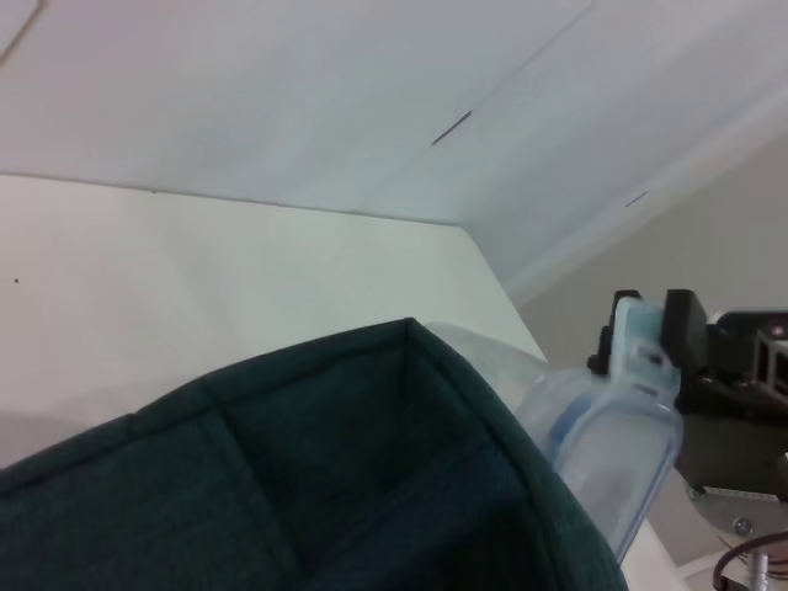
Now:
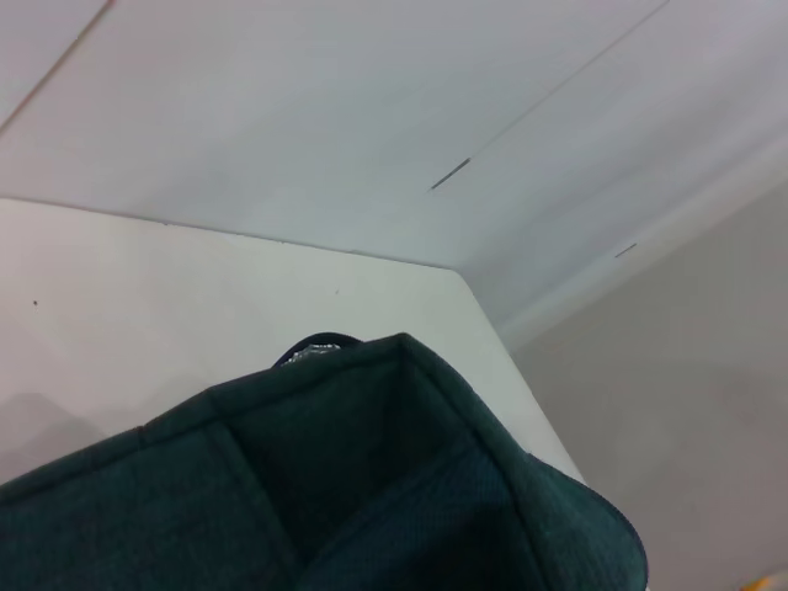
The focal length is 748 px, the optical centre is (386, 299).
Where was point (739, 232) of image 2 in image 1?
[750, 176]
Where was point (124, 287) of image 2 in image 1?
[115, 261]
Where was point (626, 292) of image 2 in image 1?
[635, 241]
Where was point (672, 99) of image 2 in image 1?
[682, 40]
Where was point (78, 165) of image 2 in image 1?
[58, 135]
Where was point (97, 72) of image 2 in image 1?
[71, 35]
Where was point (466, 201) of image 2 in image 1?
[468, 156]
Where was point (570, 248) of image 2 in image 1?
[577, 199]
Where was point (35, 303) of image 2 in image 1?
[21, 282]
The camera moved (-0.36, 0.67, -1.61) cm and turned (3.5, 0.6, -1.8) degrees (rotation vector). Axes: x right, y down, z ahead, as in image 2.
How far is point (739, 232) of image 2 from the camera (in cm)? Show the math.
Same point in image 1: (750, 176)
Lens distortion: small
With the camera's turn undone = (750, 176) rotated by (-3.5, -0.6, 1.8) degrees = (741, 234)
Disparity in x = 741 − 739 = 2 px, too small to triangulate
Depth by eye ≈ 138.9 cm
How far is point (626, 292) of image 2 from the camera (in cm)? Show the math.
Same point in image 1: (635, 241)
Lens distortion: small
With the camera's turn undone = (635, 241) rotated by (-3.5, -0.6, 1.8) degrees = (627, 295)
Disparity in y = 295 − 292 = 3 px, too small to triangulate
Depth by eye ≈ 147.3 cm
